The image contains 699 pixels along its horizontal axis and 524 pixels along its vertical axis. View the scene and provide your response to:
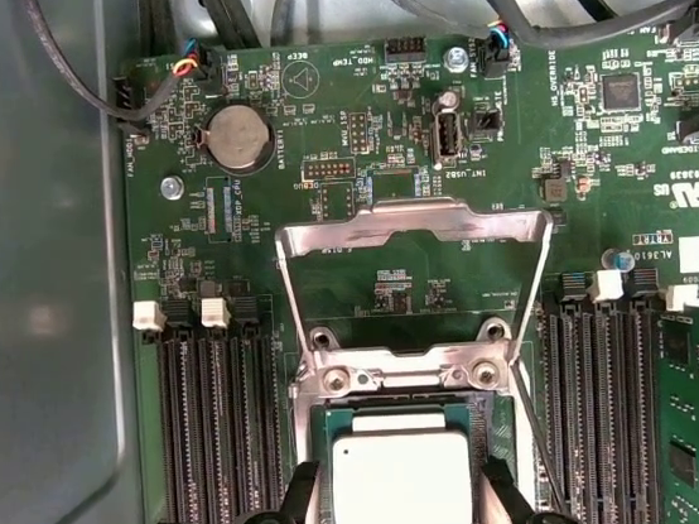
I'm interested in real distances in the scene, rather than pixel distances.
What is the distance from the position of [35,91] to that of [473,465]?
162 mm

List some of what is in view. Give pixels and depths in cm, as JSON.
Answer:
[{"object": "cpu cover", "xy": [414, 225], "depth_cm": 16.1}]

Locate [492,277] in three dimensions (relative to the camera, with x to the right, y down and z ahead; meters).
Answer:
(0.046, 0.005, 0.159)

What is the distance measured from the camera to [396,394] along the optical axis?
0.517 feet

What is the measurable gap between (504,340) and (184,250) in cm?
10.7

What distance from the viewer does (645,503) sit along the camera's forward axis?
15.2 cm

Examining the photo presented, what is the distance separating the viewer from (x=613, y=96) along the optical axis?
0.514 feet

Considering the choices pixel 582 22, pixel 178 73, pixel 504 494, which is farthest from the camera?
pixel 582 22

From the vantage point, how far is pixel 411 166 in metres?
0.16

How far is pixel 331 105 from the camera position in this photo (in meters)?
0.16

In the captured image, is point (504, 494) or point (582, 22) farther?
point (582, 22)

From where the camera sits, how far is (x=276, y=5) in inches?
6.99

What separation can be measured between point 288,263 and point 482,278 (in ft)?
0.21

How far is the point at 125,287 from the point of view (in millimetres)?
165

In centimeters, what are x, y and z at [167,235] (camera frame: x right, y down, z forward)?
(-6.0, -0.9, 16.6)

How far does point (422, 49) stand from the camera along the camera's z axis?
157 millimetres

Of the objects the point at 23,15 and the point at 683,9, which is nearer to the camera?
the point at 23,15

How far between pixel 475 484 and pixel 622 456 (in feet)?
0.16
